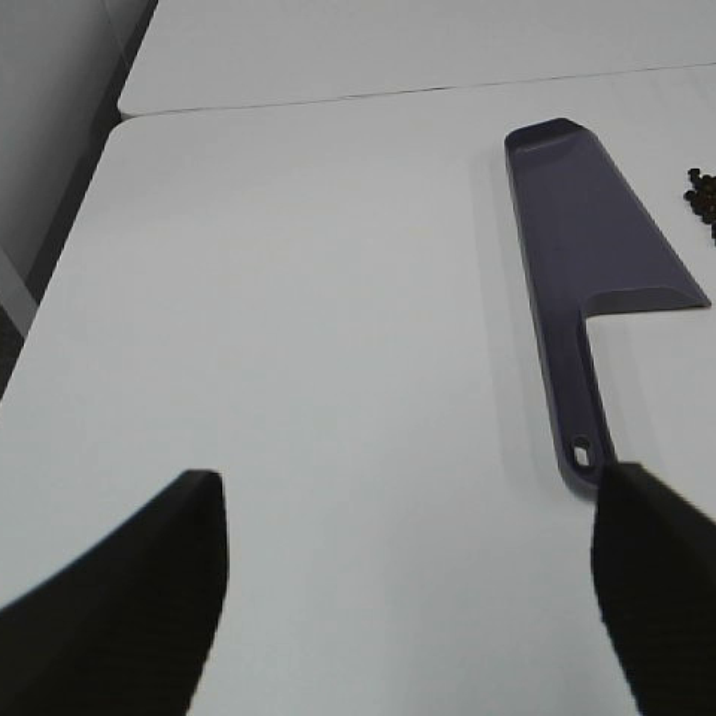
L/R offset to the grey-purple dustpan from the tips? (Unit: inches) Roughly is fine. Right by 5 inches
